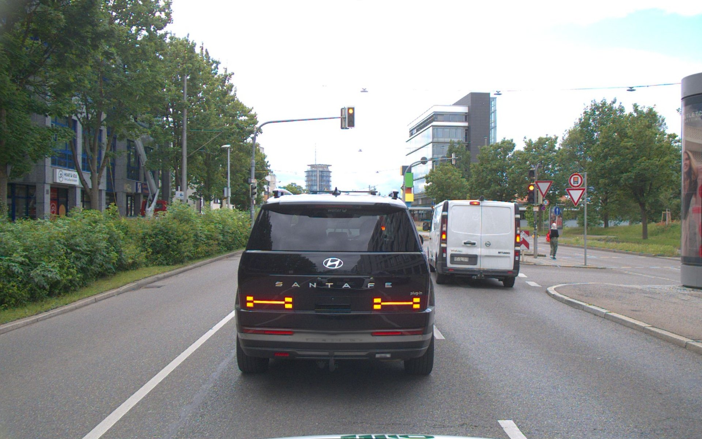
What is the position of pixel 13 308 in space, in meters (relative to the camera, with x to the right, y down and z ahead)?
(-5.68, 1.46, 9.77)

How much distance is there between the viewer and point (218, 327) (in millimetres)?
8282

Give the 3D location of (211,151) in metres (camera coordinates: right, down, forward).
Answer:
(-11.28, -4.75, 45.73)

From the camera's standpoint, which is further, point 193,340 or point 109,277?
point 109,277

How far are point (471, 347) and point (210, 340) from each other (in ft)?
10.6

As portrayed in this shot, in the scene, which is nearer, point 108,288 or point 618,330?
point 618,330

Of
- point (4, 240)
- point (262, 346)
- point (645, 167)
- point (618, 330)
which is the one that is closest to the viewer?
point (262, 346)

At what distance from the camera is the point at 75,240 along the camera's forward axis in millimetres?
11880

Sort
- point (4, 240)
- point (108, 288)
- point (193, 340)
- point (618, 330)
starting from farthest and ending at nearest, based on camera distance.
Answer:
point (108, 288) > point (4, 240) > point (618, 330) > point (193, 340)

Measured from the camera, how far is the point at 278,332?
4868 mm

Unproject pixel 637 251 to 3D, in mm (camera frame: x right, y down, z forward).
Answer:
(14891, 1814, 31340)

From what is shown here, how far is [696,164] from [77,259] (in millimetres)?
13873

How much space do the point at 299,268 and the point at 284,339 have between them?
57 cm

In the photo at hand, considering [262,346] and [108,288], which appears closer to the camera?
[262,346]

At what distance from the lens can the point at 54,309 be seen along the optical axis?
32.9 feet

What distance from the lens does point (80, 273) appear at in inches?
476

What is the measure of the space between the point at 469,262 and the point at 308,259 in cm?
900

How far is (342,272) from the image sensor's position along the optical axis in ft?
16.0

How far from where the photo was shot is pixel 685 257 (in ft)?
46.7

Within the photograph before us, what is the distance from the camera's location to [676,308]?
9889mm

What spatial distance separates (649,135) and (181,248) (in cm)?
3867

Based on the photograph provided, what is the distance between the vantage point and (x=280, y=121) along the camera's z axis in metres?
28.7

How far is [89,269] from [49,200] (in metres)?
21.8
